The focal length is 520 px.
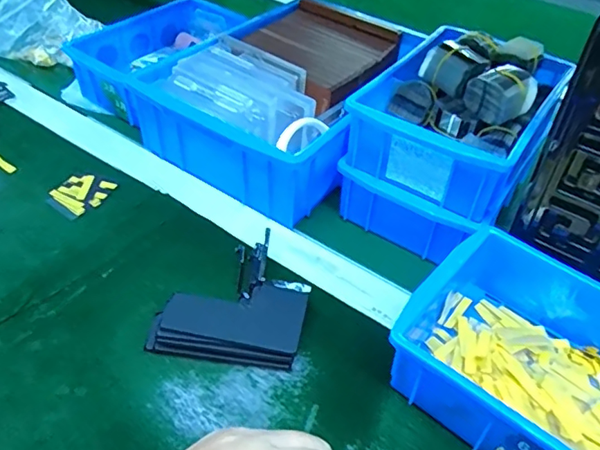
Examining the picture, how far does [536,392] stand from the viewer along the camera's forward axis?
34.4 cm

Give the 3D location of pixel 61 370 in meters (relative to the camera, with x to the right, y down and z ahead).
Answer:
(-0.161, 0.099, 0.354)

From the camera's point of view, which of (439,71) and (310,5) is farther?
(310,5)

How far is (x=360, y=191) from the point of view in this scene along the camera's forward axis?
0.450 meters

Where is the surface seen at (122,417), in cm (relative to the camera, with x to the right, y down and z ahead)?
(-11.3, 12.3, 33.4)

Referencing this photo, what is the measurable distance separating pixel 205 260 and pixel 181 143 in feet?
0.432

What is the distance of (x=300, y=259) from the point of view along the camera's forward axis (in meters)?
0.439

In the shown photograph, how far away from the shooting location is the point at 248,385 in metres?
0.358

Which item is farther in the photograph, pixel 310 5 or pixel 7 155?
pixel 310 5

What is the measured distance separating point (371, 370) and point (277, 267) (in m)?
0.112

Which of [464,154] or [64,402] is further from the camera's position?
[464,154]

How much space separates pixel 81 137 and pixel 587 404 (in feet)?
1.666

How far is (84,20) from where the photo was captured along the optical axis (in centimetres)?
66.0

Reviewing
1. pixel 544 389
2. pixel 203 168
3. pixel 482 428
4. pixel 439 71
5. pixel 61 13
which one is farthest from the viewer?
pixel 61 13

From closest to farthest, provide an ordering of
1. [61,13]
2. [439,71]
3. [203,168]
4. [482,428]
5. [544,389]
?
[482,428] < [544,389] < [439,71] < [203,168] < [61,13]

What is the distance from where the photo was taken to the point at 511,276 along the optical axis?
1.319 feet

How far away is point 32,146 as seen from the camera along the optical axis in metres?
0.539

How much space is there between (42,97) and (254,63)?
0.912 feet

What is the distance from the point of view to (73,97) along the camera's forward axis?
0.598m

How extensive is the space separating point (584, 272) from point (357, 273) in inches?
6.67

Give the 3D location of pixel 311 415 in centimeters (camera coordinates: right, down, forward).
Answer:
(0.7, 12.5, 34.5)

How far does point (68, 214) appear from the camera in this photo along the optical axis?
18.56 inches

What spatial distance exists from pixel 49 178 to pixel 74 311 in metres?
0.169
